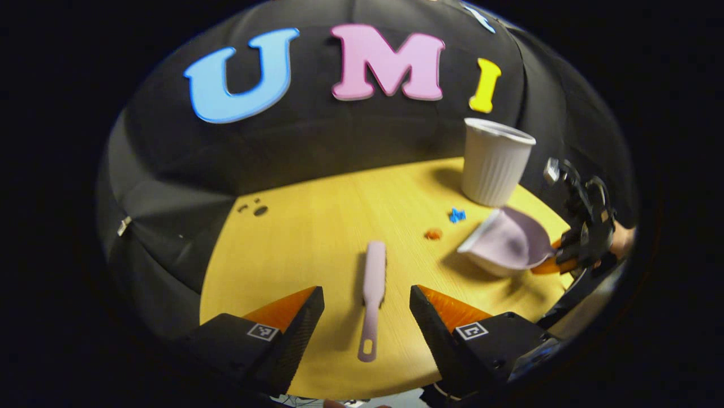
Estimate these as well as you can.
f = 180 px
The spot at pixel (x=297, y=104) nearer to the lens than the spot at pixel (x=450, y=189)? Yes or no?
yes

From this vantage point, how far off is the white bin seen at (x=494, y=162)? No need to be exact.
0.32 m

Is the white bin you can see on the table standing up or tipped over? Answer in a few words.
standing upright

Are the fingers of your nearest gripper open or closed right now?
open

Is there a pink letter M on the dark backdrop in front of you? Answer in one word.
Yes

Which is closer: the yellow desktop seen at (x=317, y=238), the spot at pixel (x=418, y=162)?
the yellow desktop seen at (x=317, y=238)

